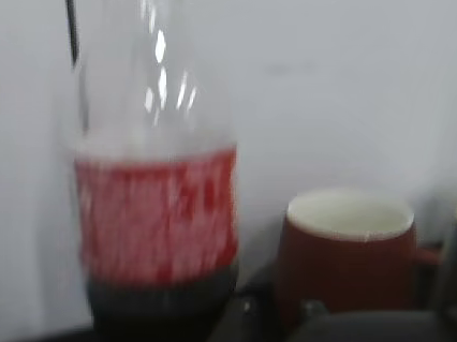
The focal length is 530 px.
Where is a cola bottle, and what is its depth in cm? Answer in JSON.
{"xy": [153, 144], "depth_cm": 16.5}
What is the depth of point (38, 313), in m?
0.326
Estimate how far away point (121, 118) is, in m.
0.167
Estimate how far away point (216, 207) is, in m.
0.176
